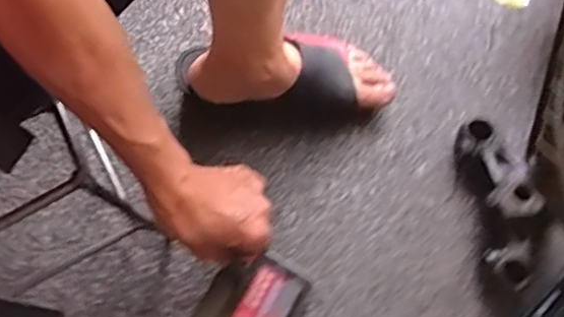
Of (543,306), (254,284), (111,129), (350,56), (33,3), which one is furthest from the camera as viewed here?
(350,56)

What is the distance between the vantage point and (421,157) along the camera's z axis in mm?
669

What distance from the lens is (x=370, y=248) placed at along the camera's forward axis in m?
0.64

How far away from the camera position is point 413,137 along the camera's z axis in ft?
2.23

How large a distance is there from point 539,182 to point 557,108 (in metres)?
0.07

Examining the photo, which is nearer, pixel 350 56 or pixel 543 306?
pixel 543 306

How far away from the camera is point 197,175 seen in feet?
1.52

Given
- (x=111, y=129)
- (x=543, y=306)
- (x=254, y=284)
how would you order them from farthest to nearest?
(x=543, y=306)
(x=254, y=284)
(x=111, y=129)

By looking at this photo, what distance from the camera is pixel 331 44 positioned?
66.0cm

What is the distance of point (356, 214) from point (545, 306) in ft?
0.71

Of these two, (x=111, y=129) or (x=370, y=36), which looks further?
(x=370, y=36)

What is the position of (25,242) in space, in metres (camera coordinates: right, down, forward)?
(-0.282, 0.092, 0.645)

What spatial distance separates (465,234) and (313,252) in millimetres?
174

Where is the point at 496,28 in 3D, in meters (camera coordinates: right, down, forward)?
(0.262, -0.159, 0.700)

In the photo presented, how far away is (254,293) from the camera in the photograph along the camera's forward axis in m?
0.54

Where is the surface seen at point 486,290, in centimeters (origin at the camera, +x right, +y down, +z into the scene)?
(22.2, 14.3, 62.5)

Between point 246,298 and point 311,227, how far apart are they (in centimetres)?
13.9

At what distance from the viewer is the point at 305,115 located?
26.99 inches

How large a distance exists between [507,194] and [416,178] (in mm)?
103

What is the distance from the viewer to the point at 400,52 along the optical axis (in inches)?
27.74

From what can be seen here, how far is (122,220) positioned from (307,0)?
1.130ft

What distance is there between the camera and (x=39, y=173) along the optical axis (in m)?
0.67

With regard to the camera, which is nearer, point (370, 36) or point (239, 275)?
point (239, 275)
